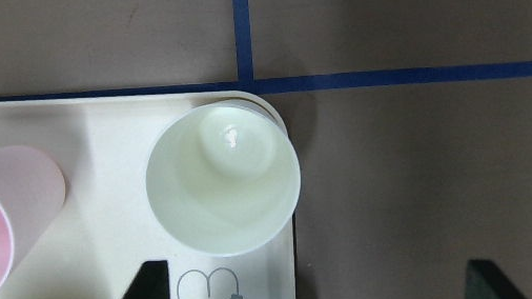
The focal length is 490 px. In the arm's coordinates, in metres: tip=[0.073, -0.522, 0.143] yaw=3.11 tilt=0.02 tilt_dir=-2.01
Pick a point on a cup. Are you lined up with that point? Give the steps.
Cup: at (4, 193)
Where the gripper would land: (303, 159)
Error right in the image ~ -0.152 m
Error up in the image ~ 0.004 m
Image right, in the arm's axes = (cos(yaw), sin(yaw)) = (cos(3.11), sin(3.11)) = (-1.000, 0.032)
Image up, in the arm's axes = (-sin(yaw), cos(yaw)) = (-0.032, -1.000)
Move = error right * image right + error up * image up = -0.152 * (-1.000, 0.032) + 0.004 * (-0.032, -1.000) = (0.152, -0.009) m
Goal = tip + move = (0.073, -0.522) + (0.152, -0.009) = (0.225, -0.531) m
Length of the move = sqrt(0.152**2 + (-0.009)**2) = 0.152 m
Lined up (within 0.02 m)? 0.152 >= 0.02, so no
